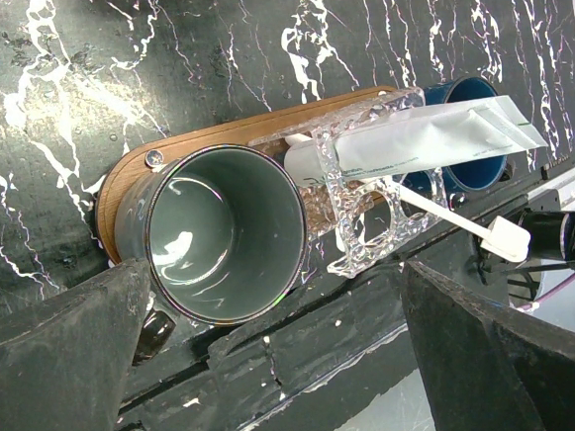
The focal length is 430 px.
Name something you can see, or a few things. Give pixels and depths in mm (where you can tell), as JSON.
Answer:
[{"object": "tray", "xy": [169, 153]}, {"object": "clear faceted glass", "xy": [363, 240]}, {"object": "grey-green cup", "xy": [225, 234], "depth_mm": 293}, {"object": "tube", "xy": [423, 140], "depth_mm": 211}]

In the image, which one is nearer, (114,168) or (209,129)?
(114,168)

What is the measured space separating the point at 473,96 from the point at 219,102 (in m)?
0.203

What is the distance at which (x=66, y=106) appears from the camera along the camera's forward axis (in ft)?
0.891

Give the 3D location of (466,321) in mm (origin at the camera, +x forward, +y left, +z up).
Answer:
(99, -41, -25)

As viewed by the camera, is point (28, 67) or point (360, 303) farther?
point (360, 303)

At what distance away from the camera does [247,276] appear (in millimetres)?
258

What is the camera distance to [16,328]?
8.3cm

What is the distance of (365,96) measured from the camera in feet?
1.249

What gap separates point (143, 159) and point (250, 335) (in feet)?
0.559

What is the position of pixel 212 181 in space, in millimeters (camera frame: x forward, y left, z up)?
(277, 49, 22)

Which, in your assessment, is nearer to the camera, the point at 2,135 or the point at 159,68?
the point at 2,135

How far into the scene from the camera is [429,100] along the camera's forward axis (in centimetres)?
31.8

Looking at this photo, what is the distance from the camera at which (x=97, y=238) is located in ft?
0.931

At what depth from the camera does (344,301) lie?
0.410 m

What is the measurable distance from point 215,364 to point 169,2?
0.898 feet

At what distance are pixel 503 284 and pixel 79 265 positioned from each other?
0.505m

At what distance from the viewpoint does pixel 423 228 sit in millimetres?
304
